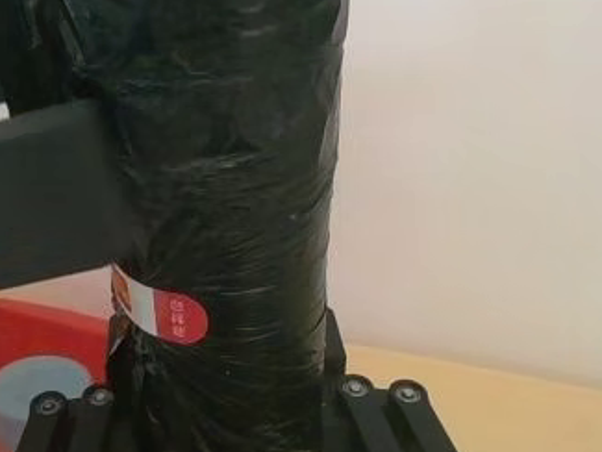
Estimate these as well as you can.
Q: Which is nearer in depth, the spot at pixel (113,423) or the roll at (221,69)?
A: The roll at (221,69) is closer to the camera.
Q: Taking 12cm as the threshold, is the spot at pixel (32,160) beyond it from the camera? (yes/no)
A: no
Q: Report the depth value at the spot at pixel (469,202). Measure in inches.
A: Looks like 14.8in.
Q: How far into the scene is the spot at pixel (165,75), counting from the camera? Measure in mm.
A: I'd say 97mm.
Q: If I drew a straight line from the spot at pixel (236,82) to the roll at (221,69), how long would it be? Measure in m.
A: The distance is about 0.003m.
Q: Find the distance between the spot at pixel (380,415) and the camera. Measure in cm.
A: 14.8cm from the camera.
